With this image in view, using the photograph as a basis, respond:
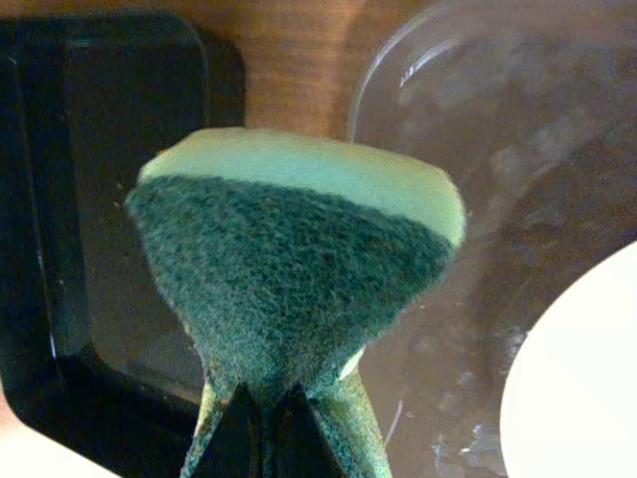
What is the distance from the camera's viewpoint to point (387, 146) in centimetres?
20.3

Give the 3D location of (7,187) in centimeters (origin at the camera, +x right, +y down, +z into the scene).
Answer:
(-20.9, -3.5, 28.9)

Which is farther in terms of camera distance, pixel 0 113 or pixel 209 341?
pixel 0 113

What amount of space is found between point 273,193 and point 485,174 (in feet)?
0.44

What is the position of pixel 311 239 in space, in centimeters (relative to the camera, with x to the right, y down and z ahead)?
(-0.1, 0.0, 8.3)

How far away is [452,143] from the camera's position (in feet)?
0.63

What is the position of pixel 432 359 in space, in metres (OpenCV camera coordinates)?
(0.054, 0.057, 0.223)

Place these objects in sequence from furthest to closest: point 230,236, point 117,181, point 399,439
point 117,181, point 399,439, point 230,236

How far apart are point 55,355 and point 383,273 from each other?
0.35 m

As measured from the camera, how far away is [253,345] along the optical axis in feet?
0.28

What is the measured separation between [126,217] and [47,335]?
0.459 ft

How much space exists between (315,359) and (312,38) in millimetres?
160

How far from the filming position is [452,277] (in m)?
0.21

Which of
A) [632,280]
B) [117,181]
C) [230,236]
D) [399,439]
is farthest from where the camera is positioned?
[117,181]

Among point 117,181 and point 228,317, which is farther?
point 117,181

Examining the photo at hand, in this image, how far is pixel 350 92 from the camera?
0.20 m

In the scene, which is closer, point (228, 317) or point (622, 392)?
point (228, 317)

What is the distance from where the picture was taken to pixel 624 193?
0.17 m

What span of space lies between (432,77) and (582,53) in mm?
50

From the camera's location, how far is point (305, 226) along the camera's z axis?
82 mm

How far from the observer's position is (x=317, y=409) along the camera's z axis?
0.305ft

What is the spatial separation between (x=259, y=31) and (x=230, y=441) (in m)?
0.19

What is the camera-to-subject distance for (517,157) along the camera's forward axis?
0.607 ft
